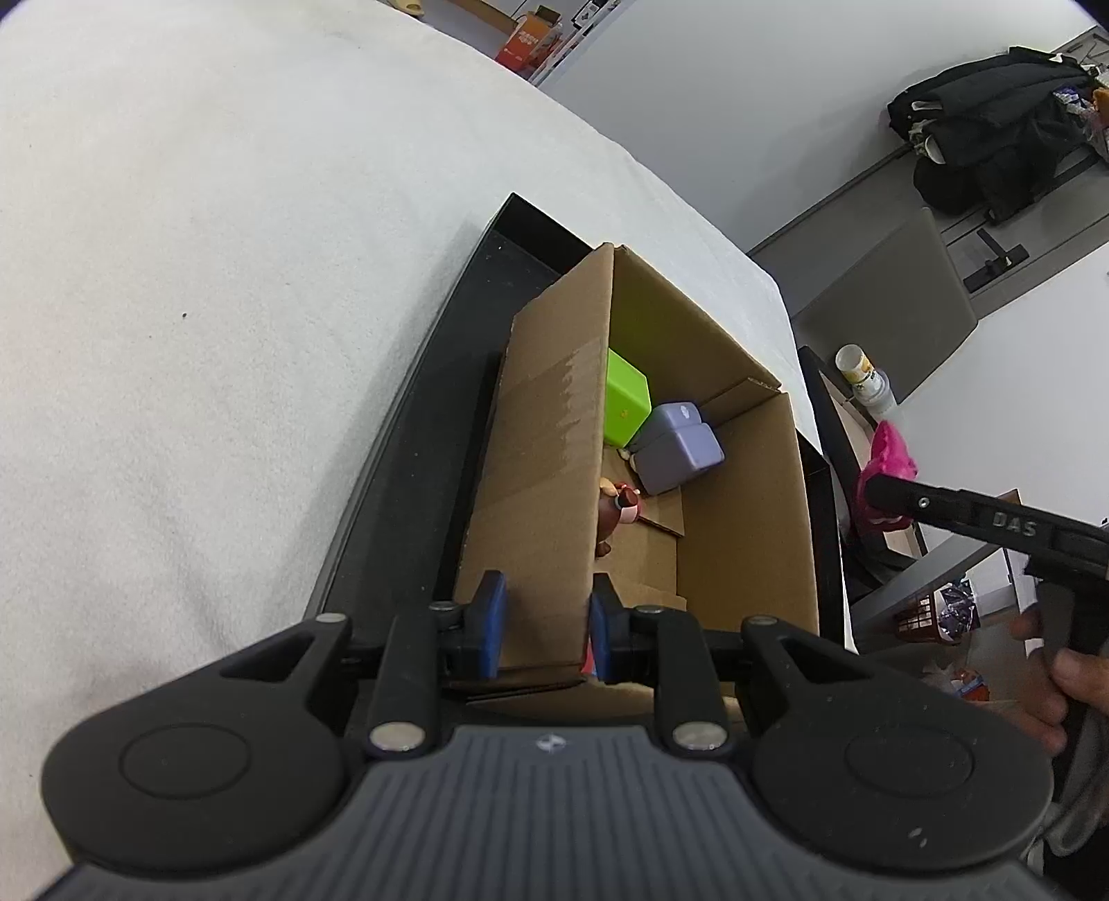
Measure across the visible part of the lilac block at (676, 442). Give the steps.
Actual size ≈ 5.6 cm
Endpoints: (630, 465), (709, 426)
Size in the image = √((709 - 630)² + (465 - 426)²) = 88 px
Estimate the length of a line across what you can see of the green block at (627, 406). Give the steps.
Actual size ≈ 4.5 cm
Endpoints: (626, 444), (630, 363)
Size in the image = √((630 - 626)² + (444 - 363)²) = 81 px
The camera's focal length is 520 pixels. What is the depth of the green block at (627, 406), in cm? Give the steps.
Distance = focal length × actual size / size in the image = 520 × 4.5 / 81 = 28.9 cm
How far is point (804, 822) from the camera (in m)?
0.042
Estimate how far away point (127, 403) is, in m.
0.159
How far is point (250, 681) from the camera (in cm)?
6.2
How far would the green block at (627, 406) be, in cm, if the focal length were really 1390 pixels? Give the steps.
Distance = focal length × actual size / size in the image = 1390 × 4.5 / 81 = 77.2 cm
